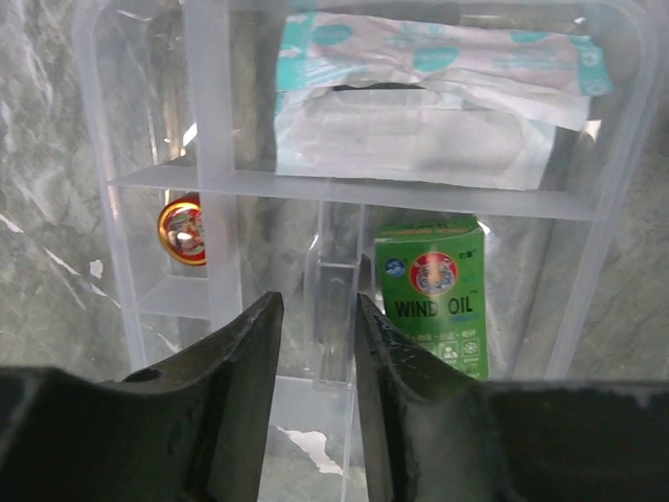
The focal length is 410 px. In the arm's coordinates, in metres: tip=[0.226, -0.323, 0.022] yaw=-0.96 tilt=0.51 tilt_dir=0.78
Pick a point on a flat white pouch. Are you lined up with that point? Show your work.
Flat white pouch: at (413, 131)
Where the gripper would land: (338, 298)
Gap right in the image ~ 0.025 m
Gap up in the image ~ 0.060 m
Image right, in the arm's axes = (cos(yaw), sin(yaw)) = (cos(-0.96), sin(-0.96)) = (0.574, -0.819)
Image up, in the arm's axes = (-sin(yaw), cos(yaw)) = (0.819, 0.574)
Move = gap right * image right + gap up * image up = 0.025 * (0.574, -0.819) + 0.060 * (0.819, 0.574) = (0.063, 0.014) m
Goal = tip + move = (0.226, -0.323) + (0.063, 0.014) = (0.289, -0.309) m
Length of the move = sqrt(0.063**2 + 0.014**2) = 0.065 m
Lined up (within 0.02 m)? 0.065 >= 0.02, so no
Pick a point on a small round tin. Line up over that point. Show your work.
Small round tin: at (181, 230)
Where the gripper would land: (338, 298)
Gap right in the image ~ -0.058 m
Gap up in the image ~ 0.025 m
Image right, in the arm's axes = (cos(yaw), sin(yaw)) = (cos(-0.96), sin(-0.96)) = (0.574, -0.819)
Image up, in the arm's axes = (-sin(yaw), cos(yaw)) = (0.819, 0.574)
Move = gap right * image right + gap up * image up = -0.058 * (0.574, -0.819) + 0.025 * (0.819, 0.574) = (-0.013, 0.062) m
Goal = tip + move = (0.226, -0.323) + (-0.013, 0.062) = (0.213, -0.261) m
Length of the move = sqrt((-0.013)**2 + 0.062**2) = 0.063 m
Lined up before moving (within 0.02 m)? 0.063 >= 0.02, so no
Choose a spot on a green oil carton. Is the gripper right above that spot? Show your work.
Green oil carton: at (432, 298)
Where the gripper would land: (338, 298)
Gap right in the image ~ 0.033 m
Gap up in the image ~ 0.010 m
Image right, in the arm's axes = (cos(yaw), sin(yaw)) = (cos(-0.96), sin(-0.96)) = (0.574, -0.819)
Image up, in the arm's axes = (-sin(yaw), cos(yaw)) = (0.819, 0.574)
Move = gap right * image right + gap up * image up = 0.033 * (0.574, -0.819) + 0.010 * (0.819, 0.574) = (0.027, -0.021) m
Goal = tip + move = (0.226, -0.323) + (0.027, -0.021) = (0.253, -0.344) m
Length of the move = sqrt(0.027**2 + (-0.021)**2) = 0.034 m
Lined up (within 0.02 m)? 0.034 >= 0.02, so no
